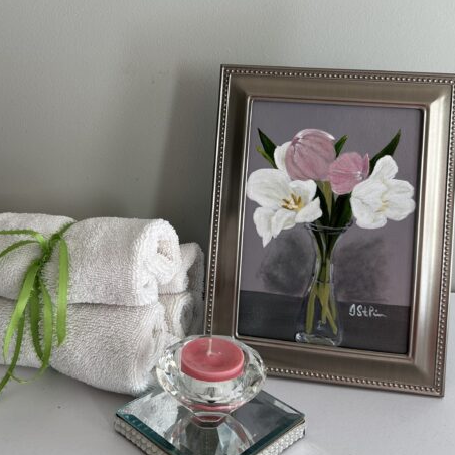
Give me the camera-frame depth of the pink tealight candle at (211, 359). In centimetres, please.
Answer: About 55.5 centimetres.
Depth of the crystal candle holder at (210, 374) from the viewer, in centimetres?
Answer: 54.3 centimetres or so.
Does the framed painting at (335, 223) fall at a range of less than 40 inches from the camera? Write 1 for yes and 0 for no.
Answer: 1
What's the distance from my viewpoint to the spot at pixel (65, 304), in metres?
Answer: That's 0.597 metres.
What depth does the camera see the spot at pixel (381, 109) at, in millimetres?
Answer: 622 millimetres.
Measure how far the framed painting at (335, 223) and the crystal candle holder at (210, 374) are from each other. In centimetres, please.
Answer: Estimated: 15.7 centimetres.
